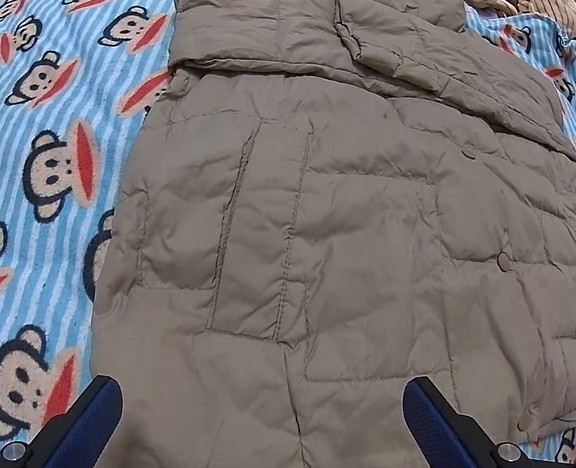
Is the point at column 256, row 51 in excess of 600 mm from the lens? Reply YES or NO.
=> NO
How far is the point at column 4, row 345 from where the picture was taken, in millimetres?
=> 154
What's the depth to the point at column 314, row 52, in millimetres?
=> 273
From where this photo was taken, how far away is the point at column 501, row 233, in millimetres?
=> 240
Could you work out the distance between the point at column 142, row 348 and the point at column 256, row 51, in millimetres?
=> 238
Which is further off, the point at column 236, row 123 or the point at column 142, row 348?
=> point at column 236, row 123
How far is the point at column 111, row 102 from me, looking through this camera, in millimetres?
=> 250
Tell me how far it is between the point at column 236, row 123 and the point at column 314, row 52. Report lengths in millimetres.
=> 113
